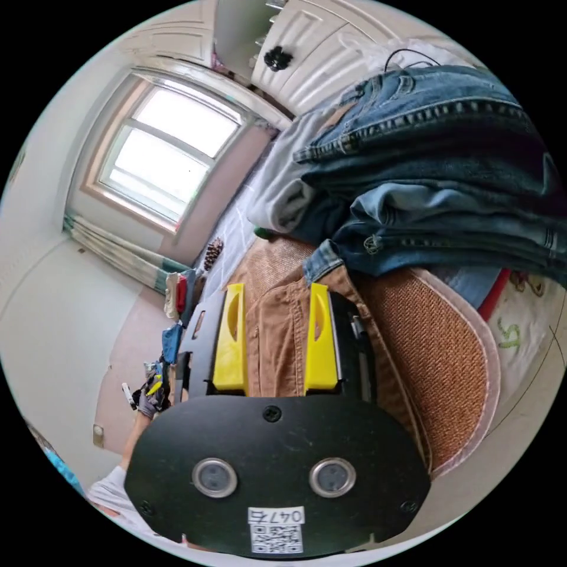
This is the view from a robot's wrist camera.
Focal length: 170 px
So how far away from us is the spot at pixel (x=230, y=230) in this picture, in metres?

About 1.483 metres.

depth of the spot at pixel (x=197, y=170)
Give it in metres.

About 2.240 metres.

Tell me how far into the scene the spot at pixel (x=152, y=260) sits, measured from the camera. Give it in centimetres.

About 224.8 centimetres.

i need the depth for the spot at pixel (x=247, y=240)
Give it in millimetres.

About 896 millimetres.

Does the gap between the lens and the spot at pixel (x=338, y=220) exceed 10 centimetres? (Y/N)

Y.

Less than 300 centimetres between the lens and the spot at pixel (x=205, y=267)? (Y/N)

Y.

